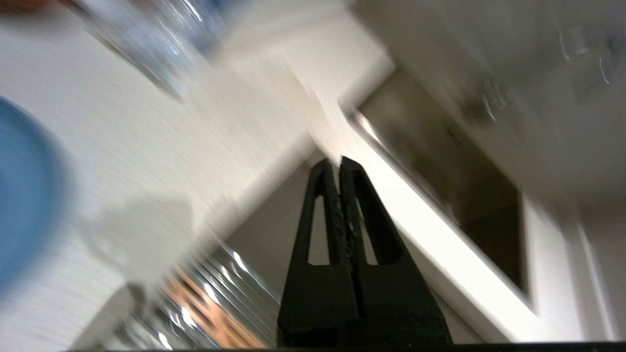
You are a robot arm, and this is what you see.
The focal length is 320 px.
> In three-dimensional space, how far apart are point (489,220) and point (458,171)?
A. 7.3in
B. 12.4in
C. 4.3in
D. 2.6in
A.
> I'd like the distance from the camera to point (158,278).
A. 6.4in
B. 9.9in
B.
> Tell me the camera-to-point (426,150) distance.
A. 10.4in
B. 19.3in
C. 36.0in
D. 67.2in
C.
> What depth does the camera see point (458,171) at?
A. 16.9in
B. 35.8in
B.
